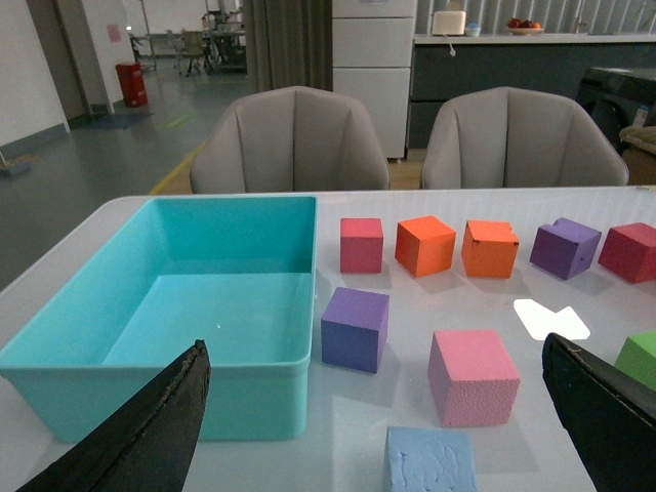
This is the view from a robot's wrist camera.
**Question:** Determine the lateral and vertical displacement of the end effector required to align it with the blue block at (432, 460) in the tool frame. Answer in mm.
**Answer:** right 62 millimeters, then down 191 millimeters

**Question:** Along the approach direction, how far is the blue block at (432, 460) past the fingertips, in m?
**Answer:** ~0.090 meters

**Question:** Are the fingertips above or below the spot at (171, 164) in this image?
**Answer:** below

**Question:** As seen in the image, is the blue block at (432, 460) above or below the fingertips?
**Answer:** below

